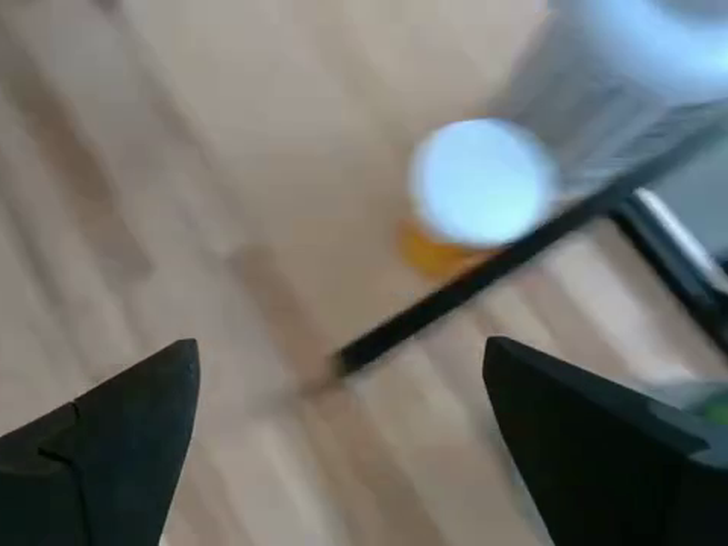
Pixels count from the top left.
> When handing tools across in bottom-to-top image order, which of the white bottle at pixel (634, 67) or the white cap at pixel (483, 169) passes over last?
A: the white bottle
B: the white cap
A
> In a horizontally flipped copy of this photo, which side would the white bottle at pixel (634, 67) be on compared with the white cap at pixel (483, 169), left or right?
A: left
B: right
A
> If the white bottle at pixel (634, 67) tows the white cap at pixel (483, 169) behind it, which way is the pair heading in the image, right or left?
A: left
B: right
B
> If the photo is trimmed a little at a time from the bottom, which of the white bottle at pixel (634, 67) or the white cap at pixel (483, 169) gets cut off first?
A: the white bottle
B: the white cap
B
